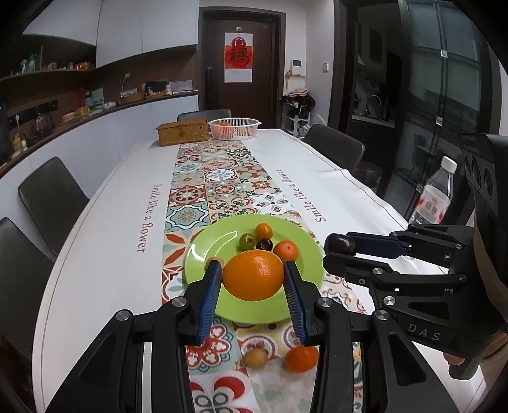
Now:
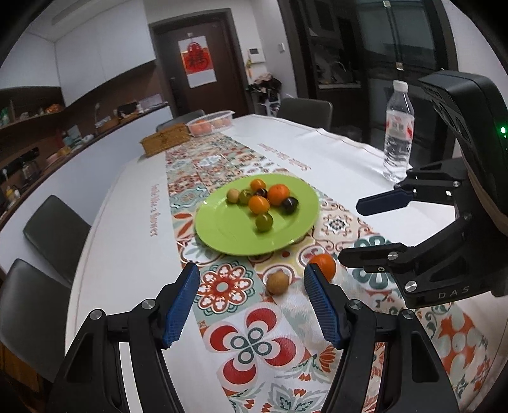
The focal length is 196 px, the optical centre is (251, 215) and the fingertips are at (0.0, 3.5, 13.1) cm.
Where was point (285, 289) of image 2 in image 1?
[261, 367]
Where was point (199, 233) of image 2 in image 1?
[186, 270]
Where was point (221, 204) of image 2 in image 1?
[218, 242]
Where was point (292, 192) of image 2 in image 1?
[300, 254]
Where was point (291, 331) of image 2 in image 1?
[255, 405]
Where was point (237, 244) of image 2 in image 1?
[224, 302]
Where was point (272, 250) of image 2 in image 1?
[258, 323]
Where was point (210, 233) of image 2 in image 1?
[197, 274]
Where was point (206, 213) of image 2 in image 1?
[200, 249]
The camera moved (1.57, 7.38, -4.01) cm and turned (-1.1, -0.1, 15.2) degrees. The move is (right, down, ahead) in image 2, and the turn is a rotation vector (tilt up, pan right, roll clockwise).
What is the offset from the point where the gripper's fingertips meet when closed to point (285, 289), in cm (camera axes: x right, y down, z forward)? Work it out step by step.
Match in image 1: (261, 367)
Lens distortion: too large to triangulate
Depth by eye ≈ 21.8 cm
Right of the camera ≈ 4.0 cm
Down from the camera ≈ 8.7 cm
Offset = (right, down, depth) - fingertips = (4.0, 8.7, 21.8) - (0.0, 3.5, 13.1) = (4.0, 5.2, 8.7) cm
Between the fingers? no
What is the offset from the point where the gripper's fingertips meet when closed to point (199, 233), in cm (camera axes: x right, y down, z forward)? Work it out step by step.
Match in image 1: (186, 270)
Lens distortion: too large to triangulate
Depth by eye ≈ 31.0 cm
Right of the camera ≈ -8.5 cm
Down from the camera ≈ 2.8 cm
Offset = (right, down, depth) - fingertips = (-8.5, 2.8, 31.0) - (0.0, 3.5, 13.1) = (-8.5, -0.7, 17.9) cm
Between the fingers? no
